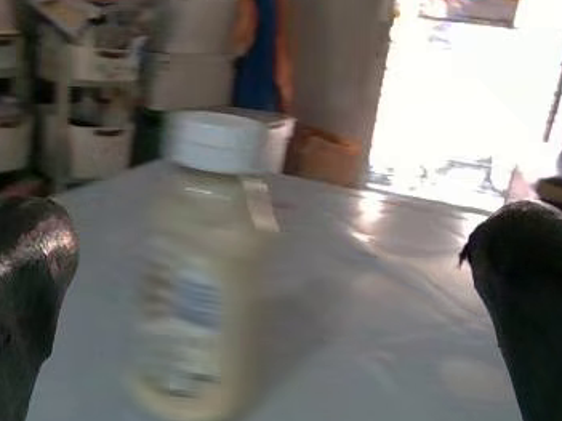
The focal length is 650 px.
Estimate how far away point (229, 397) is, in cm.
27.0
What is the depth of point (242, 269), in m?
0.254
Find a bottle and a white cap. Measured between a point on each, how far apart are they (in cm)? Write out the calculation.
Bottle: at (212, 221), depth: about 25.4 cm
White cap: at (223, 143), depth: about 25.1 cm
Offset in the image plane: about 3.1 cm
Depth offset = 25.4 - 25.1 = 0.3 cm
Straight-line distance = sqrt(offset in the image plane^2 + depth offset^2) = sqrt(3.1^2 + 0.3^2) = 3.1 cm
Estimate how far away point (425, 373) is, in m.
0.354
